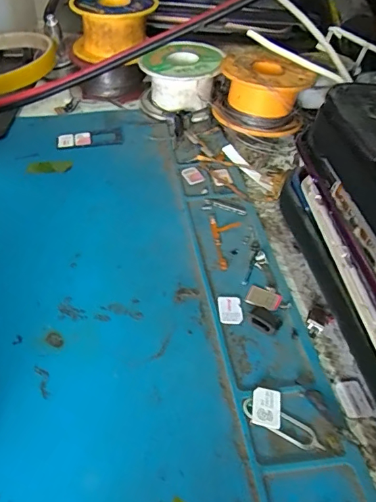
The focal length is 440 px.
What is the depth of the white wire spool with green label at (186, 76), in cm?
27.6
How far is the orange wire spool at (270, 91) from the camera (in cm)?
25.7
